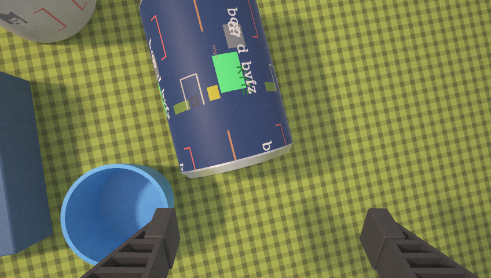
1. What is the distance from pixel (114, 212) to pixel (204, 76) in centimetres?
13.1 cm
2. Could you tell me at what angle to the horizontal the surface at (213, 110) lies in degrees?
10°
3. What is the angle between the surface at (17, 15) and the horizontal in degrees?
90°
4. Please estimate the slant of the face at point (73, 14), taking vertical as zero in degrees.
0°
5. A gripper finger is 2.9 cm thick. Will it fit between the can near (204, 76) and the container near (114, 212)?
No
